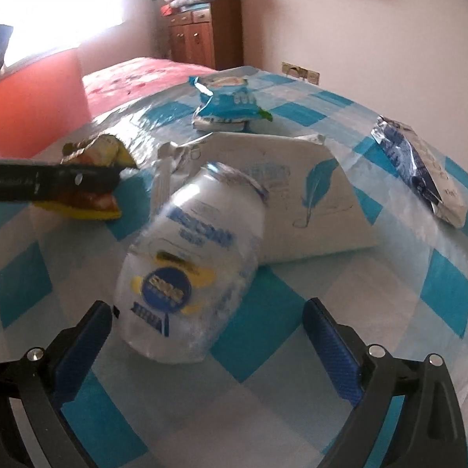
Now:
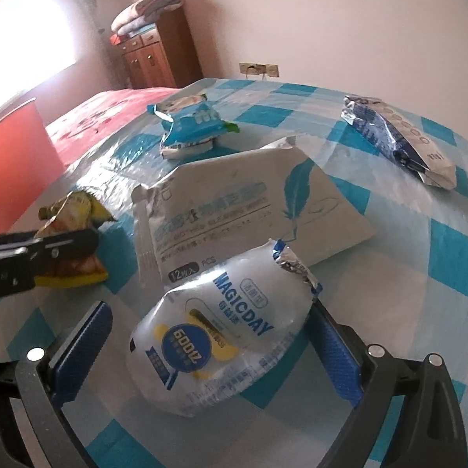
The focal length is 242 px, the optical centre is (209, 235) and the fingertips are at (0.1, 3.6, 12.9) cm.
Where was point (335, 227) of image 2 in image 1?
[345, 227]
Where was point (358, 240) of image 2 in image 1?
[363, 245]
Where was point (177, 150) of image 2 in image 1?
[208, 123]
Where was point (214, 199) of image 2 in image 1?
[240, 170]
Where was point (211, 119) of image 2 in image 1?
[248, 102]
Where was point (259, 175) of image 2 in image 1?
[286, 160]
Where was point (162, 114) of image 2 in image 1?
[202, 86]
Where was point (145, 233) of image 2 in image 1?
[164, 187]
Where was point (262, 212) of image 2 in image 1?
[282, 193]
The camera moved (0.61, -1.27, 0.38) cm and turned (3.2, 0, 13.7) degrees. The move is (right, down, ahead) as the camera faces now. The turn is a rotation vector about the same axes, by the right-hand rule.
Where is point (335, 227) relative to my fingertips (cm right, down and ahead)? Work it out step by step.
Same point in image 1: (345, 227)
Lens distortion: too large to triangulate
Depth ≈ 12.1 cm
Right of the camera ≈ 7.0 cm
Down from the camera ≈ -0.5 cm
From the fingertips = (right, down, depth) − fingertips = (7.0, -0.5, 12.1) − (0.1, 3.6, 12.9) = (6.9, -4.1, -0.8) cm
Between the fingers? no
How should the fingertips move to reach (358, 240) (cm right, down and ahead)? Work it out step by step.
Same point in image 1: (363, 245)
Lens distortion: too large to triangulate
Depth ≈ 12.0 cm
Right of the camera ≈ 8.6 cm
Down from the camera ≈ 0.2 cm
From the fingertips = (right, down, depth) − fingertips = (8.6, 0.2, 12.0) − (0.1, 3.6, 12.9) = (8.5, -3.4, -0.9) cm
Between the fingers? no
